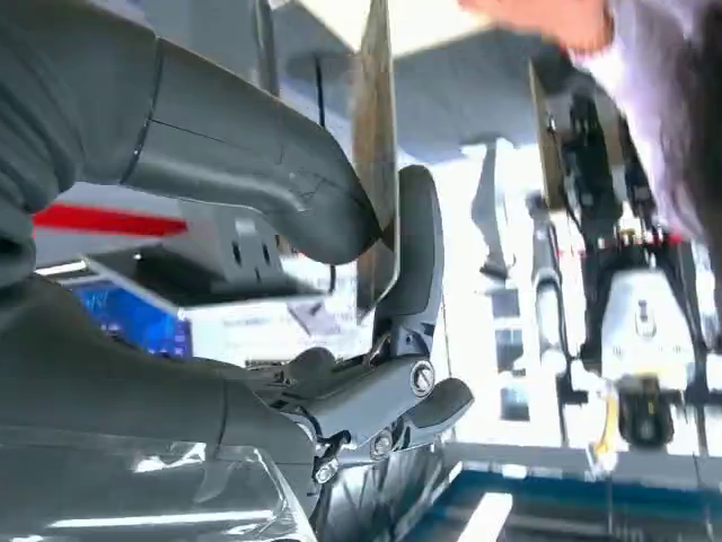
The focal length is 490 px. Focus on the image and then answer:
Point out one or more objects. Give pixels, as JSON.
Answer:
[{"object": "card", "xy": [379, 136]}]

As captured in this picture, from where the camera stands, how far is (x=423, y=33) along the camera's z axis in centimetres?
56.8

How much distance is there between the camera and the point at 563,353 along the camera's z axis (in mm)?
1717

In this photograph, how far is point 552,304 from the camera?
1.72 metres

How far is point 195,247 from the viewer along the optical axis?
1.05 metres

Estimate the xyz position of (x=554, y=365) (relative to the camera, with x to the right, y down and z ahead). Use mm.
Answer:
(695, 338, 1731)

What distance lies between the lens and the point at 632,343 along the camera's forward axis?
155.9 cm

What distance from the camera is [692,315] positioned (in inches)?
60.59

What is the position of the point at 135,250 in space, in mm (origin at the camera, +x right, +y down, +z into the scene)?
(-519, -48, 1135)

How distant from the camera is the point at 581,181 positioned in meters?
1.69

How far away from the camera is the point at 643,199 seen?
1.63 meters
